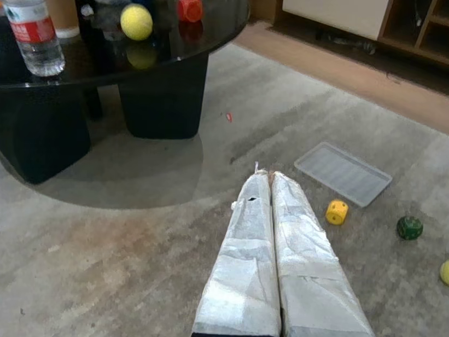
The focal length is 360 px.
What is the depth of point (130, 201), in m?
1.02
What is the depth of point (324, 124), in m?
1.34
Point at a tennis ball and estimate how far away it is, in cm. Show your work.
Pixel: (136, 19)
Opposite edges: (120, 22), (152, 22)
Apparent span = 152 - 120 = 32 px
Real span ≈ 6.4 cm
Distance from the camera = focal length · real span / apparent span = 360 · 6.4 / 32 = 72.0 cm
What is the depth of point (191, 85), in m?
1.06
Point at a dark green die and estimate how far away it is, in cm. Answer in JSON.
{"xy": [408, 227], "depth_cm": 92.9}
